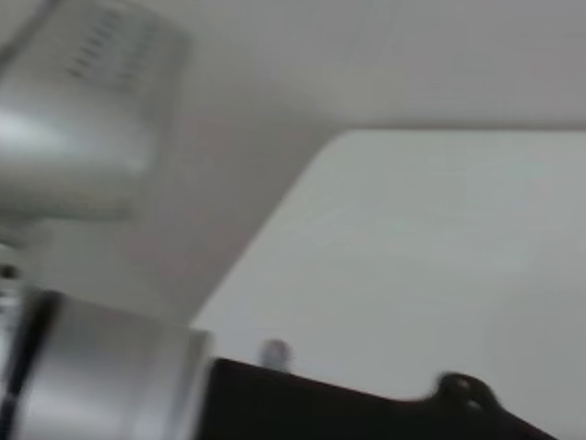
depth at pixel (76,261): 120.2 cm
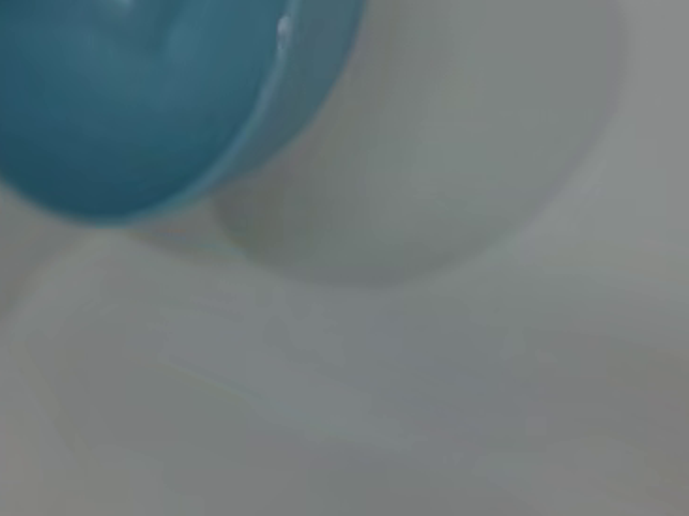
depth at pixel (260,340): 38.3 cm
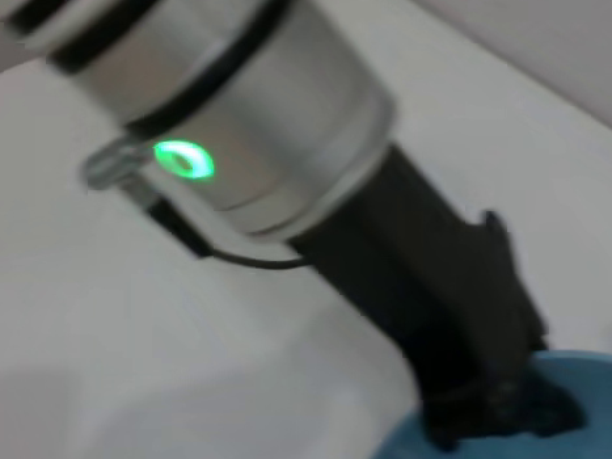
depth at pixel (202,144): 21.7 cm
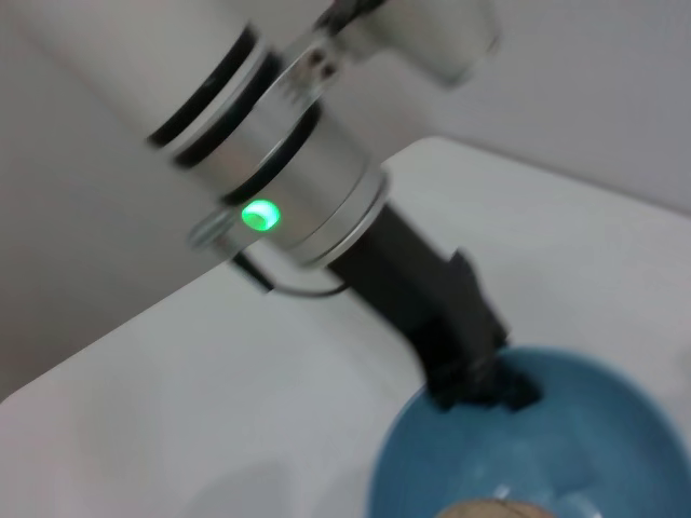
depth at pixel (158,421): 57.7 cm
